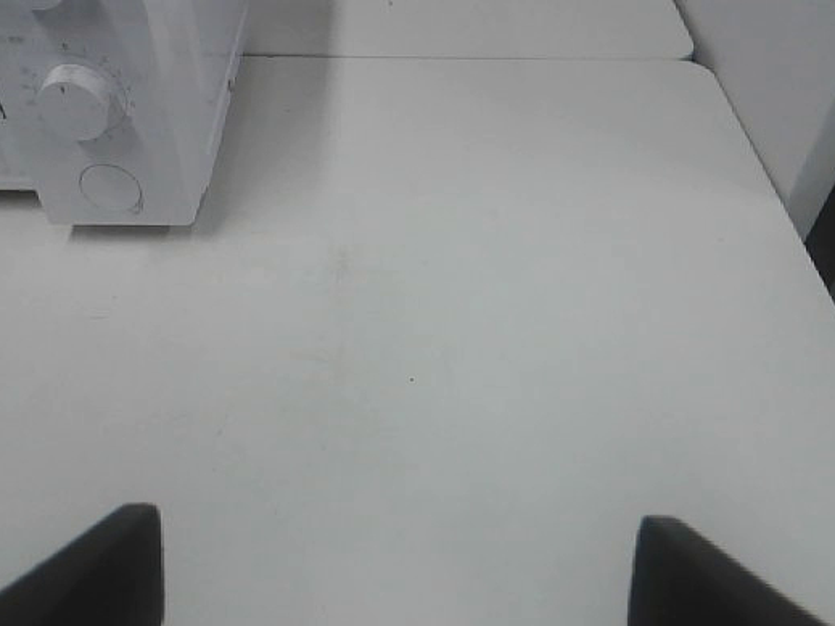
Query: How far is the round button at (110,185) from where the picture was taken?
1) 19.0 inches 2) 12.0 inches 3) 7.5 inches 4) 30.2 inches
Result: 1
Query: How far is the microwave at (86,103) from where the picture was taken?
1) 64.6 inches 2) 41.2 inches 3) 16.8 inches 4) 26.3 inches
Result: 3
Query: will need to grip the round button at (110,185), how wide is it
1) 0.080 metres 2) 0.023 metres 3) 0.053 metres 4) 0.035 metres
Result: 4
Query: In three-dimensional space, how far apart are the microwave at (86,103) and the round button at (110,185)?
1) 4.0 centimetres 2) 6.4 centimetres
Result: 2
